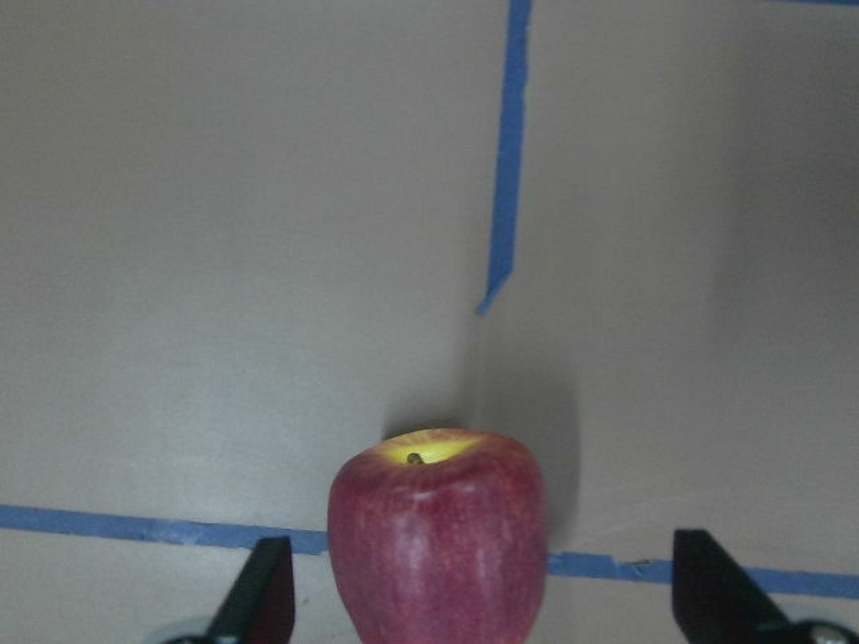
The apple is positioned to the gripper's left.
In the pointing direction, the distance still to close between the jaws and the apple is 0.034 m.
